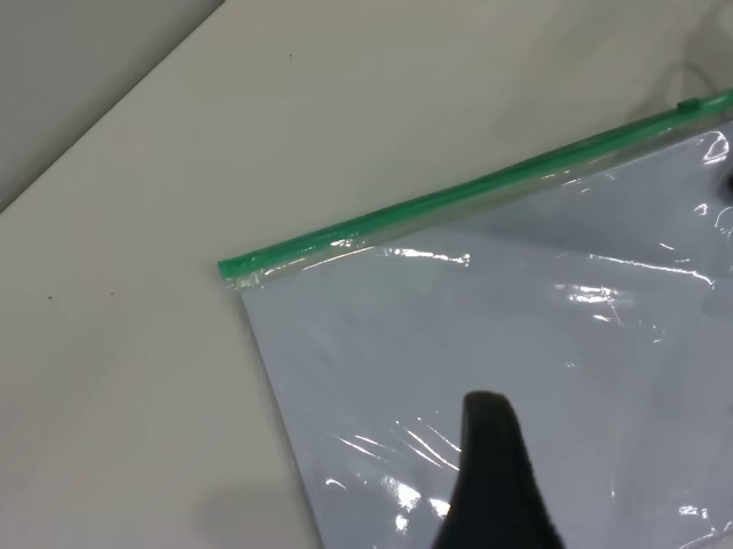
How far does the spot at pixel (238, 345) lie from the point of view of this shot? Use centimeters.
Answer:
About 39.5 cm from the camera.
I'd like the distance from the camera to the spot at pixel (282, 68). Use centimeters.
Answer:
44.9 cm from the camera.
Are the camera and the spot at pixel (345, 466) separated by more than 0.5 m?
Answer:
No
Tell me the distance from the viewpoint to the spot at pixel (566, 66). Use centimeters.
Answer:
About 45.5 cm.
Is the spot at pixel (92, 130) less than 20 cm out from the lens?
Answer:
No
